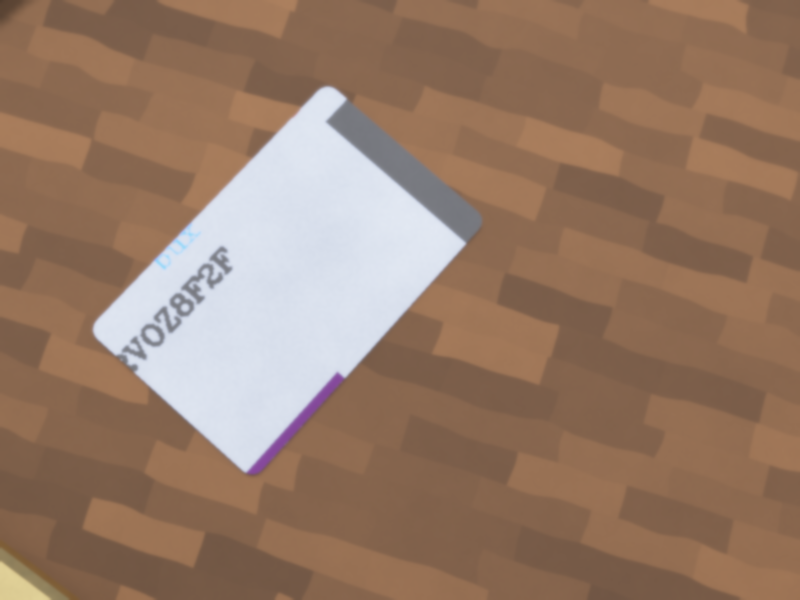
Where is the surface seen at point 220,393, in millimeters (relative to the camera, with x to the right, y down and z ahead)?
(-43, 22, 279)

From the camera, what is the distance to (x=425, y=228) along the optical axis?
11.39 inches

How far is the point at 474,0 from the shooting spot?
303mm

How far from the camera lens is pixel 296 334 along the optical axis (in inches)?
11.12

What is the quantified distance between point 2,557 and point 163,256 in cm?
7.9

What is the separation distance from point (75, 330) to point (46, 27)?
0.259ft

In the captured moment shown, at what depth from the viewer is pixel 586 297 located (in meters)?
0.289

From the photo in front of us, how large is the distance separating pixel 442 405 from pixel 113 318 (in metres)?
0.082

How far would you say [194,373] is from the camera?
0.279 meters

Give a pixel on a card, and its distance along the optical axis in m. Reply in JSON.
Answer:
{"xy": [288, 279], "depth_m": 0.285}

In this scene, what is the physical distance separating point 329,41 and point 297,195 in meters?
0.042

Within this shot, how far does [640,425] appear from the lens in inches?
11.16

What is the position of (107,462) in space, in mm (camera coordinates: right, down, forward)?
(-69, 39, 275)

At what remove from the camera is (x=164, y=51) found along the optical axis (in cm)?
29.6

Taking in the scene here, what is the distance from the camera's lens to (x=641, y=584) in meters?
0.276
